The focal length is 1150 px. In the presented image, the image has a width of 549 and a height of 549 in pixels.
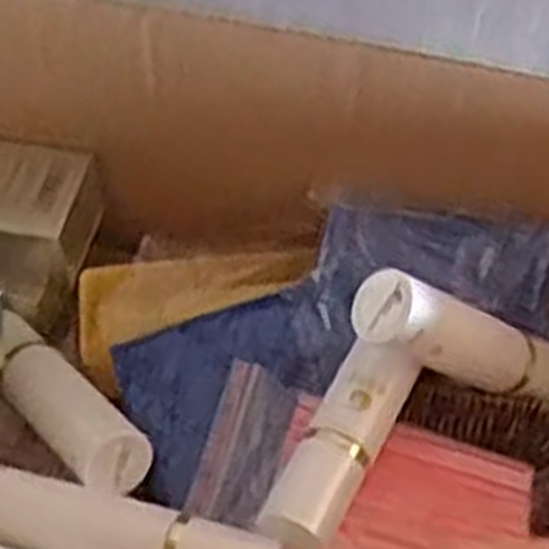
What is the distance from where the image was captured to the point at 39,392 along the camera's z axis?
27.25 inches

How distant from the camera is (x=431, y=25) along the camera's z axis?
87.4 centimetres

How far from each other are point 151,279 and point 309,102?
153 millimetres

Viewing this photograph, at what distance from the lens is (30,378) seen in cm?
70.3

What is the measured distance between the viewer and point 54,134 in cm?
76.4

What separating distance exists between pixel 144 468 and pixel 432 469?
0.164m

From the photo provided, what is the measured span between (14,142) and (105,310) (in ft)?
0.423

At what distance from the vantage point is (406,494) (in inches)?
25.51

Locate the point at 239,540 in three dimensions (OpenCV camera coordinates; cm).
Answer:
(-1.8, 13.9, 59.9)

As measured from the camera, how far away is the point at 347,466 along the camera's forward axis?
60.4 cm

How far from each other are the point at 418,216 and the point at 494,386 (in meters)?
0.119

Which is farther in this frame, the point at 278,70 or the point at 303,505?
the point at 278,70

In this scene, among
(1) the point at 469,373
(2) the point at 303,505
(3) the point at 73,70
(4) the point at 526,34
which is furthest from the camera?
(4) the point at 526,34

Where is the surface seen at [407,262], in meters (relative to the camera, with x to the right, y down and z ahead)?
(0.083, -0.007, 0.709)

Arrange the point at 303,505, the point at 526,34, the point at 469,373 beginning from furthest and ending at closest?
the point at 526,34, the point at 469,373, the point at 303,505

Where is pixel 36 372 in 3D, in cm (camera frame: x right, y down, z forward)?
(-14.3, 5.9, 70.3)

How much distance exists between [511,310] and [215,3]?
355mm

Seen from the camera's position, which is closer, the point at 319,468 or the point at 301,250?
the point at 319,468

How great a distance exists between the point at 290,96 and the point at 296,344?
0.150m

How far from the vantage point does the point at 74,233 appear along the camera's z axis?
757mm

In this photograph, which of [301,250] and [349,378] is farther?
[301,250]

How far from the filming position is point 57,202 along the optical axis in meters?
0.737

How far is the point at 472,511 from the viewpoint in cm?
64.8
